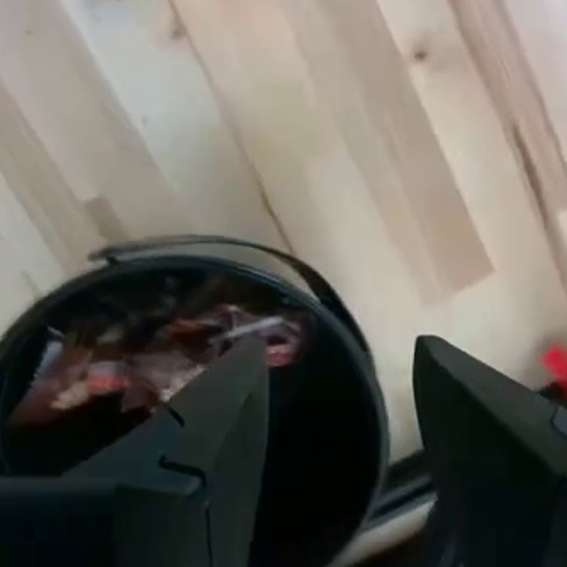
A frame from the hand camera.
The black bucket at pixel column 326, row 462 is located 0.143m from the end effector's fingertips.
